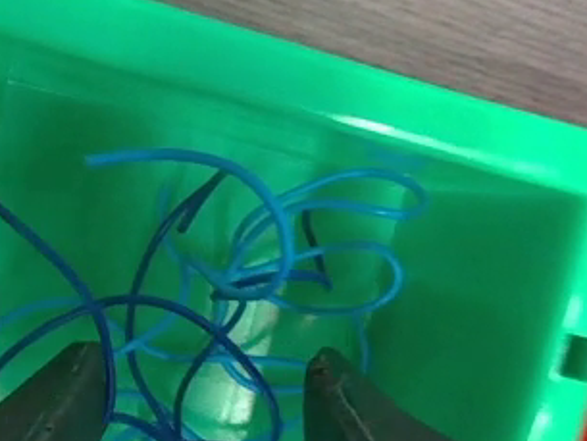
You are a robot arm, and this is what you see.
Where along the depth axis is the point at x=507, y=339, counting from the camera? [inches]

The camera is 5.8 inches from the point at x=507, y=339.

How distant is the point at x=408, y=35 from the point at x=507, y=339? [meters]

My estimate is 0.091 meters.

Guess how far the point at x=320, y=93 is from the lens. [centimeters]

12.4 centimeters, roughly.

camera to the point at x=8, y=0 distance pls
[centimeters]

It's roughly 11.2 centimeters from the lens.

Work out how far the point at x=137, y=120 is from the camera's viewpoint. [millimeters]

Maybe 191 millimeters.

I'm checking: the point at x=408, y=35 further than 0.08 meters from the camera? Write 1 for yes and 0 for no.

1

